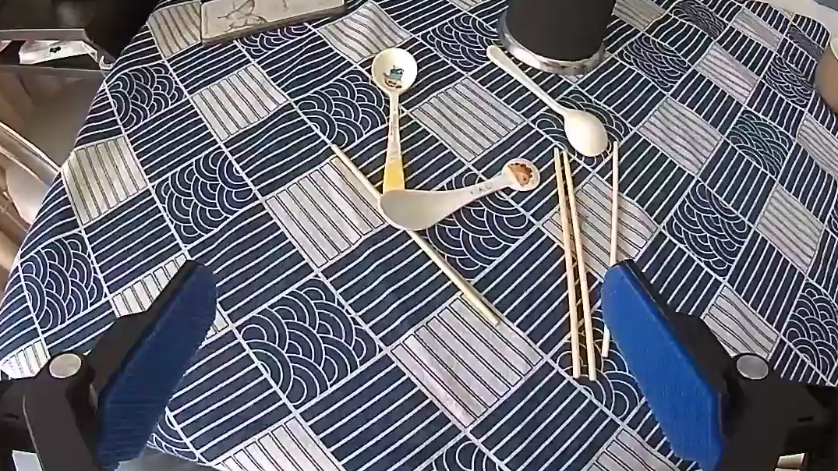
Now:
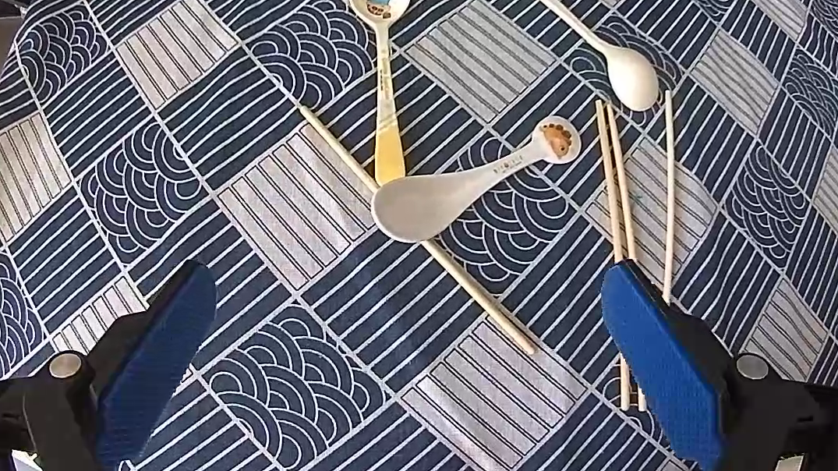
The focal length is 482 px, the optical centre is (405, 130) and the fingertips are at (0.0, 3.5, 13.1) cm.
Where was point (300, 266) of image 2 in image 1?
[322, 251]
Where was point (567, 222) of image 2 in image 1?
[527, 232]
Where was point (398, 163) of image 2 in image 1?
[400, 184]
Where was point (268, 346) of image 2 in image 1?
[291, 307]
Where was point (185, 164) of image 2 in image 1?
[242, 178]
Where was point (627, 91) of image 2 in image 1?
[580, 142]
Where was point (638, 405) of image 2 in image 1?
[588, 376]
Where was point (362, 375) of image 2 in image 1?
[361, 331]
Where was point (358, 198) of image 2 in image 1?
[369, 207]
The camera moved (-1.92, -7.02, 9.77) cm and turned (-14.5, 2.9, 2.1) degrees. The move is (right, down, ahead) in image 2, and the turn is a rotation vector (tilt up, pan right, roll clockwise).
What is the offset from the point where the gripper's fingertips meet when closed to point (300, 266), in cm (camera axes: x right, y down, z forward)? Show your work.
Match in image 1: (322, 251)
Lens distortion: small
With the camera's turn undone = (322, 251) rotated by (14.5, -2.9, -2.1) degrees = (302, 130)
Disparity in y = 130 - 266 = -136 px
Pixels from centre = 130 - 130 = 0 px
Depth = (focal length * move down - pixels from centre * move ahead) / disparity = (482 * (-7.02) - 0 * 9.77) / (-136) = (-3383.64 - 0) / (-136) = -3383.64 / (-136) = 24.9 cm
Right of the camera: about -5.7 cm
Down from the camera: about 7.4 cm
From the fingertips = (right, down, depth) - fingertips = (-5.7, 7.4, 24.9) - (0.0, 3.5, 13.1) = (-5.7, 3.9, 11.8) cm
If I closed now, would that point be between the fingertips? no
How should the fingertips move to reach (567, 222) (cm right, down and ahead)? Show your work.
Match in image 1: (527, 232)
Lens distortion: small
With the camera's turn undone = (527, 232) rotated by (14.5, -2.9, -2.1) degrees = (500, 104)
Disparity in y = 104 - 222 = -118 px
Pixels from centre = 104 - 130 = -26 px
Depth = (focal length * move down - pixels from centre * move ahead) / disparity = (482 * (-7.02) - (-26) * 9.77) / (-118) = (-3383.64 - (-254.02)) / (-118) = -3129.62 / (-118) = 26.5 cm
Right of the camera: about 9.4 cm
Down from the camera: about 5.4 cm
From the fingertips = (right, down, depth) - fingertips = (9.4, 5.4, 26.5) - (0.0, 3.5, 13.1) = (9.4, 1.9, 13.4) cm
If I closed now, would that point be between the fingertips? no
